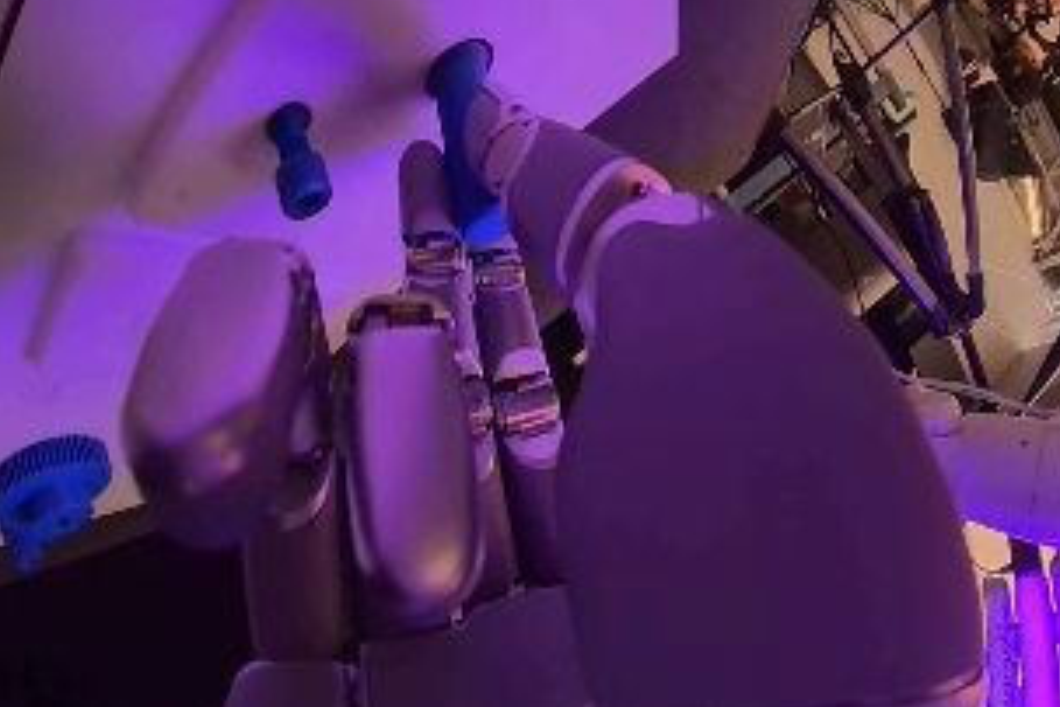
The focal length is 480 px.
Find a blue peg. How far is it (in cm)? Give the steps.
Position in the image: (302, 155)
Endpoints: (289, 103), (309, 220)
Span in the image = sqrt((309 - 289)^2 + (220 - 103)^2) = 119 px
True span: about 2.4 cm
Distance = focal length * true span / span in the image = 480 * 2.4 / 119 = 9.7 cm
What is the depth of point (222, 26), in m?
0.072
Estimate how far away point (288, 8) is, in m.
0.079
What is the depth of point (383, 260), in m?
0.198
